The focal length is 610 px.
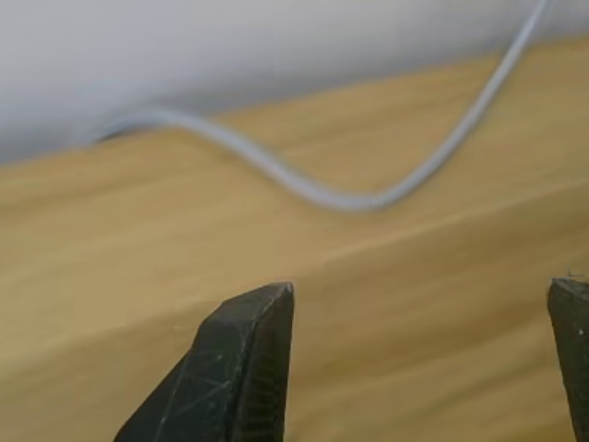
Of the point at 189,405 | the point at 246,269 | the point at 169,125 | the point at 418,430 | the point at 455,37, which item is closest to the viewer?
the point at 189,405

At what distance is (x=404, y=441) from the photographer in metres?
0.19

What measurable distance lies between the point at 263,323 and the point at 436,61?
0.987 feet

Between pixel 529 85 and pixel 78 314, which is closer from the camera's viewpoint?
pixel 78 314

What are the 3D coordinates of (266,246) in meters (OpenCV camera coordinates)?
(-0.011, 0.010, 0.241)

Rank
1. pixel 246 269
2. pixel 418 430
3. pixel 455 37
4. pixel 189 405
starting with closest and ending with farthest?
pixel 189 405 < pixel 418 430 < pixel 246 269 < pixel 455 37

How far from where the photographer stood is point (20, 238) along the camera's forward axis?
24.5 cm

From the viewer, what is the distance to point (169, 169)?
0.872 ft

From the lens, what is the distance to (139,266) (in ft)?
0.78

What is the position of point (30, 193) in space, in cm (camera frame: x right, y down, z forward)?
(-10.5, -1.1, 25.9)

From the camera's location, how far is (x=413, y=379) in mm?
206

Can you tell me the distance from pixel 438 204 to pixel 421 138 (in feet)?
0.13

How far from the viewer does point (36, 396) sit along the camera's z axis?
0.673 feet

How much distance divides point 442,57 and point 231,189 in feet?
0.54

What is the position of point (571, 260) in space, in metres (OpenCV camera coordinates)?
(0.113, 0.016, 0.238)

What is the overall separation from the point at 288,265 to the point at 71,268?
3.13 inches

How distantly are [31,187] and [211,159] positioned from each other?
0.07 meters

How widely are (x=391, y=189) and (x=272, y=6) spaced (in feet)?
0.35

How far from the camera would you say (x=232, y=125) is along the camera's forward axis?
0.28 metres

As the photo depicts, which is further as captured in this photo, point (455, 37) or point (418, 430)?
point (455, 37)

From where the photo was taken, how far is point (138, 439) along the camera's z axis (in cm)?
6.5

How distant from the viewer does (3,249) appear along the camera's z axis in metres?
0.24

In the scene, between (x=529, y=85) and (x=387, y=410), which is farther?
(x=529, y=85)
